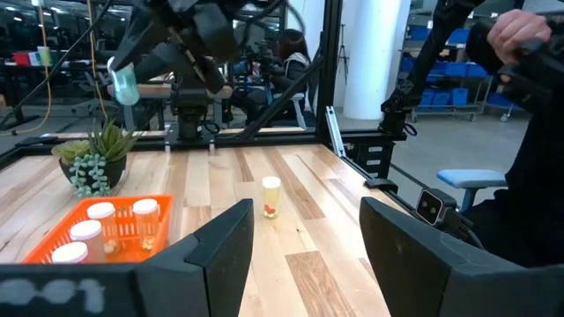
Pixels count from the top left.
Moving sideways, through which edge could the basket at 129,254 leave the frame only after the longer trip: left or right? right
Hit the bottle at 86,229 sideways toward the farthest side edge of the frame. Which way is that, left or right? right
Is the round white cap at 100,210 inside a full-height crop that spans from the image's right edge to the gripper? no
